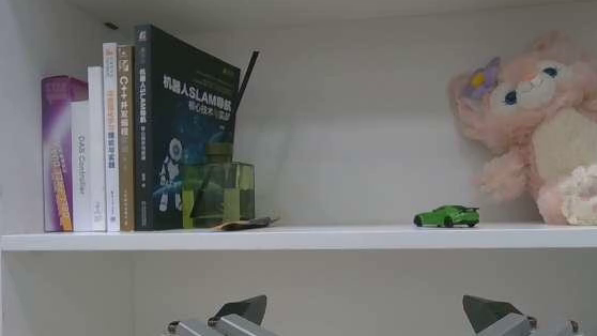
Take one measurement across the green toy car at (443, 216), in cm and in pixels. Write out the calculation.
Real size ≈ 7.6 cm
Edge pixels: (414, 216), (478, 216)
Size in the image = 478 − 414 = 64 px
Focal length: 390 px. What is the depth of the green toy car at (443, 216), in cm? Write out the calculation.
Distance = focal length × real size ÷ size in the image = 390 × 7.6 ÷ 64 = 46.3 cm
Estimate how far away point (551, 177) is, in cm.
49.9
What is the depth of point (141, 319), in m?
0.716
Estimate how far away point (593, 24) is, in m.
0.590
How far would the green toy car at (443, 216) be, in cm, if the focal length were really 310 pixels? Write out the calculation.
Distance = focal length × real size ÷ size in the image = 310 × 7.6 ÷ 64 = 36.8 cm
